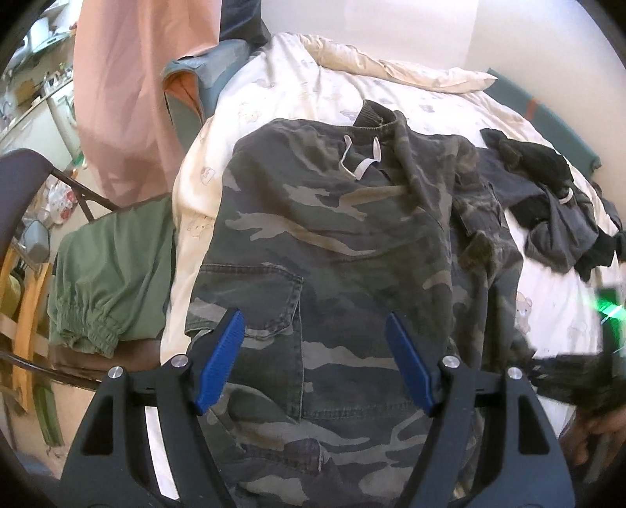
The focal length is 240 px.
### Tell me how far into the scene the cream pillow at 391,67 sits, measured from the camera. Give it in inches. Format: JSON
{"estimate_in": 30.1}

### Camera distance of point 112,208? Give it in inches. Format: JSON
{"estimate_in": 17.1}

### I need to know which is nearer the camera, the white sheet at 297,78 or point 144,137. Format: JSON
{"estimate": "point 144,137"}

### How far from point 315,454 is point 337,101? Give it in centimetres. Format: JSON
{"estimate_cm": 72.1}

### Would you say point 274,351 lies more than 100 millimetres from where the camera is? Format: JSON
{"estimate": true}

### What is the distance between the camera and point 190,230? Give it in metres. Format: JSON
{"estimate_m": 0.322}

